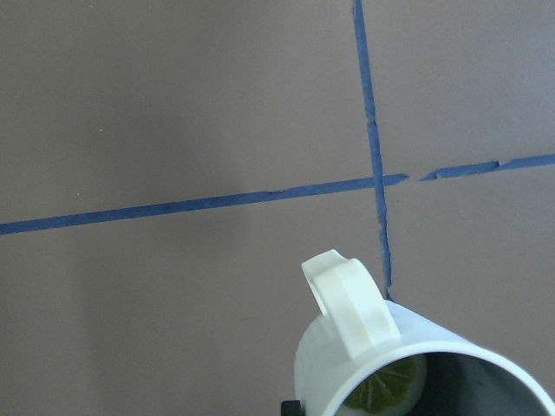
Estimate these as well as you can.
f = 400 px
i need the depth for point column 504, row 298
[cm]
42.6 cm

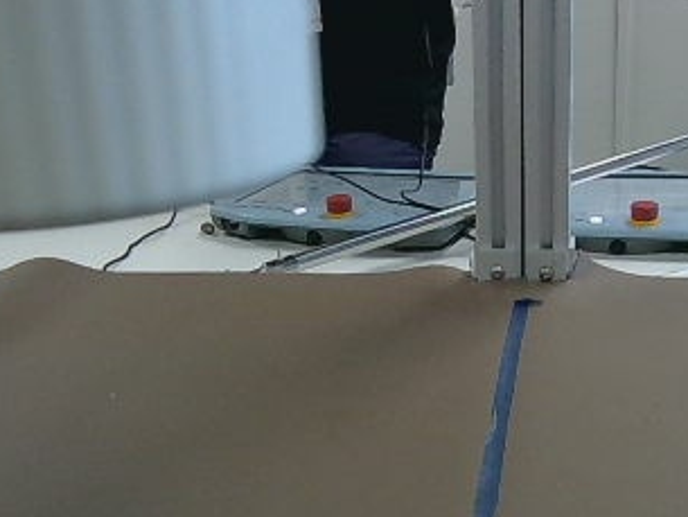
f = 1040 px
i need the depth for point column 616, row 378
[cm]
55.1 cm

